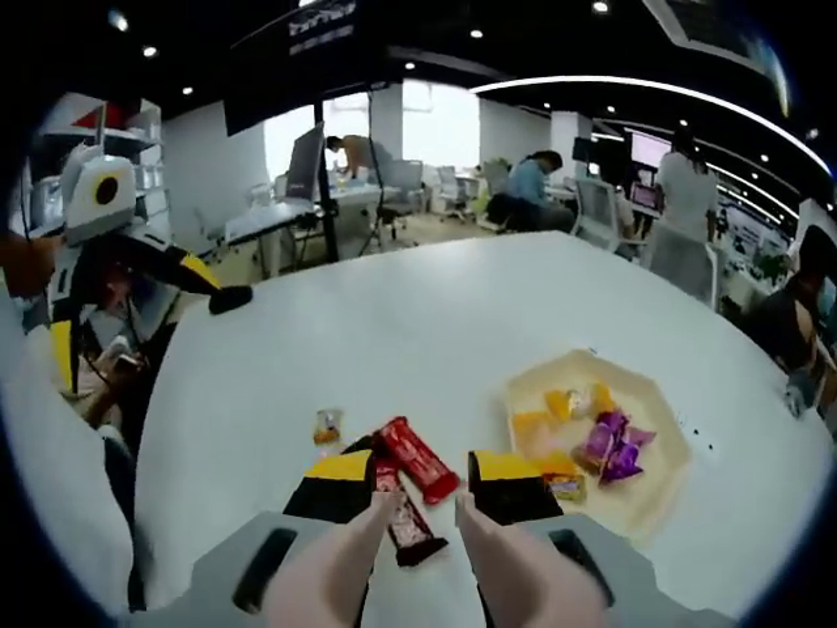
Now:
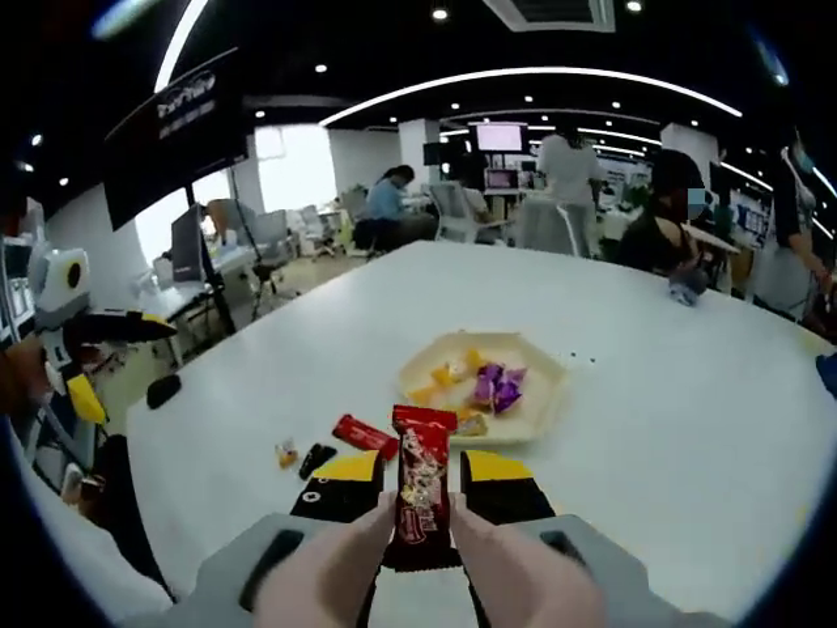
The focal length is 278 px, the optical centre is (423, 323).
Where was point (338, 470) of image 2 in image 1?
on the gripper
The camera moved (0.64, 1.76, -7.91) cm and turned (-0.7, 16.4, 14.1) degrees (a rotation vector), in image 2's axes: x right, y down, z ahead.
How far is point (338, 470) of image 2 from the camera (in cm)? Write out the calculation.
Same point in image 1: it moves with the camera, so can't triangulate
Depth by eye ~ 8.2 cm
